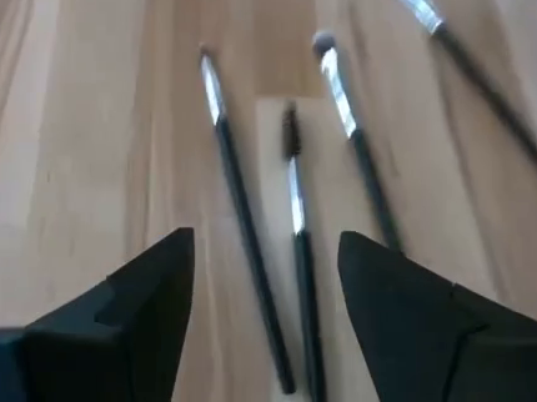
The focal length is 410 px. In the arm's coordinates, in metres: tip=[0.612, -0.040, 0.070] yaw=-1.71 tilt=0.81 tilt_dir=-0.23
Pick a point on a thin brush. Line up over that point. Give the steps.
Thin brush: pixel (242, 216)
Going straight down, the gripper lands at: (256, 284)
Error right in the image ≈ -0.005 m
Error up in the image ≈ 0.026 m
Image right, in the arm's axes = (cos(yaw), sin(yaw)) = (cos(-1.71), sin(-1.71)) = (-0.139, -0.990)
Image up, in the arm's axes = (-sin(yaw), cos(yaw)) = (0.990, -0.139)
Move = error right × image right + error up × image up = -0.005 × (-0.139, -0.990) + 0.026 × (0.990, -0.139) = (0.026, 0.001) m
New position = tip + move = (0.612, -0.040) + (0.026, 0.001) = (0.638, -0.039) m
Length of the move = √(0.026² + 0.001²) = 0.026 m
Already lined up (within 0.02 m)? 0.026 ≥ 0.02, so no
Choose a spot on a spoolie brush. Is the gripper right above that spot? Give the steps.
Spoolie brush: pixel (299, 240)
Going straight down, the gripper lands at: (256, 284)
Error right in the image ≈ 0.017 m
Error up in the image ≈ 0.017 m
Image right, in the arm's axes = (cos(yaw), sin(yaw)) = (cos(-1.71), sin(-1.71)) = (-0.139, -0.990)
Image up, in the arm's axes = (-sin(yaw), cos(yaw)) = (0.990, -0.139)
Move = error right × image right + error up × image up = 0.017 × (-0.139, -0.990) + 0.017 × (0.990, -0.139) = (0.014, -0.019) m
New position = tip + move = (0.612, -0.040) + (0.014, -0.019) = (0.626, -0.059) m
Length of the move = √(0.014² + (-0.019)²) = 0.024 m
Lined up (within 0.02 m)? 0.024 ≥ 0.02, so no
